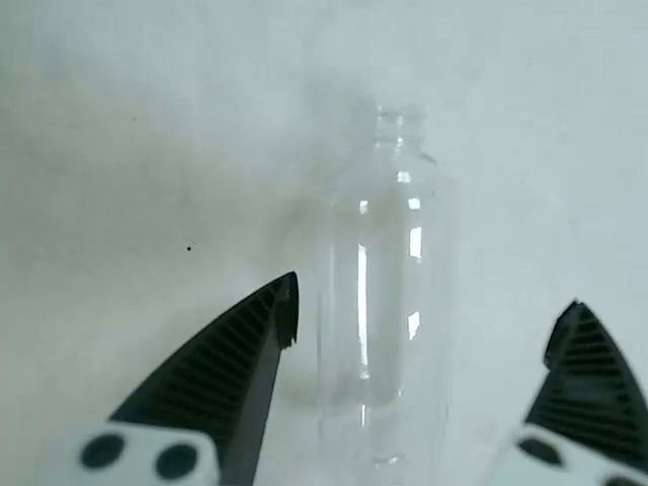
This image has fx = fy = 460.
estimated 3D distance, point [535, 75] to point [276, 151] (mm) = 97
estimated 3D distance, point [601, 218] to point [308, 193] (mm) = 115
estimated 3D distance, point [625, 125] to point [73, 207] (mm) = 197
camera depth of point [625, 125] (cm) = 17
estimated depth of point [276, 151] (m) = 0.15
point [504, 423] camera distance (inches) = 7
